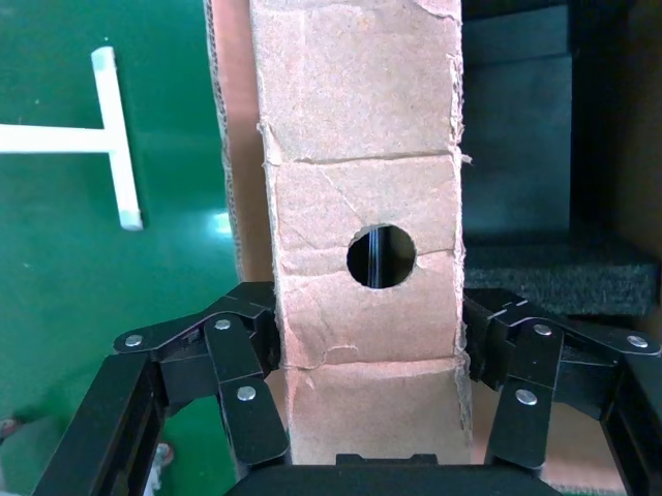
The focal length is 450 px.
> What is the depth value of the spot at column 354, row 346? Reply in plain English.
Depth: 126 millimeters.
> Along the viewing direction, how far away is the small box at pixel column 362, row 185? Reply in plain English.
118 millimeters from the camera.
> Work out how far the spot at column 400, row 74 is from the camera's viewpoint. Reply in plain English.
113 millimeters, roughly.
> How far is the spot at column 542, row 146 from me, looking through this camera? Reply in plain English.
Somewhere near 447 millimeters.
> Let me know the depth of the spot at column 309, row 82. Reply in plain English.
It's roughly 115 millimeters from the lens.
